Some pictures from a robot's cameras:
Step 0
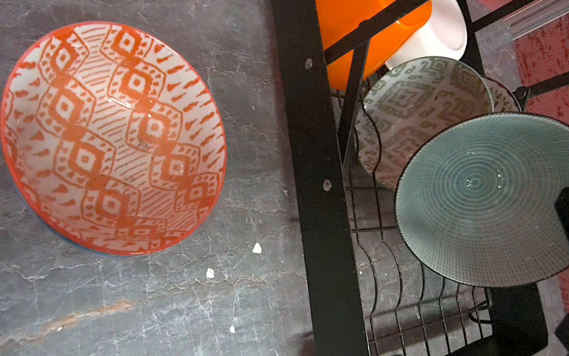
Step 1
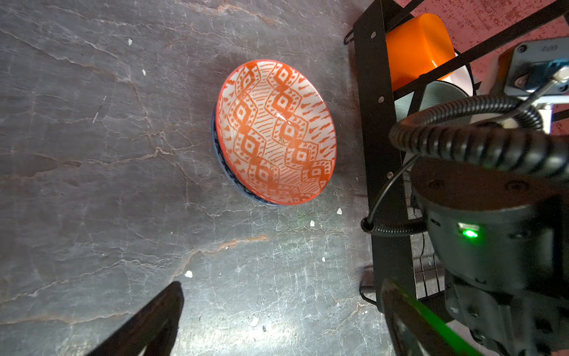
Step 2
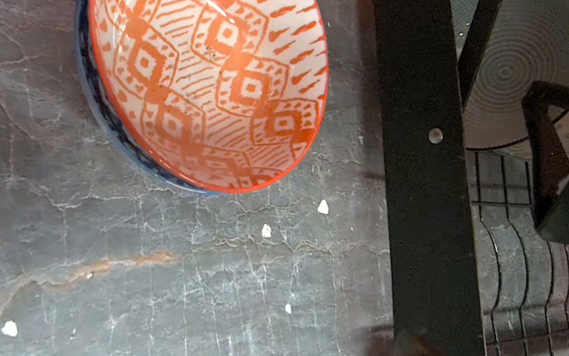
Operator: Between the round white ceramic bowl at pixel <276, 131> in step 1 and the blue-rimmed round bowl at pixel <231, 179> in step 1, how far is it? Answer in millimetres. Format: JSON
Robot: {"value_mm": 86}
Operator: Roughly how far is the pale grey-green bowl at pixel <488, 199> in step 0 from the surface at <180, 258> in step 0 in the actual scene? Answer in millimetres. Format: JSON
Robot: {"value_mm": 233}
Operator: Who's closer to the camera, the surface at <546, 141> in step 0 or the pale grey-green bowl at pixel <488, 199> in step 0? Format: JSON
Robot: {"value": "surface at <546, 141> in step 0"}
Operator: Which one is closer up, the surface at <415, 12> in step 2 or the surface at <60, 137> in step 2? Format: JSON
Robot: {"value": "surface at <60, 137> in step 2"}
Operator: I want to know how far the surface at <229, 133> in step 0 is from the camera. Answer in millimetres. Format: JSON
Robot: {"value_mm": 291}
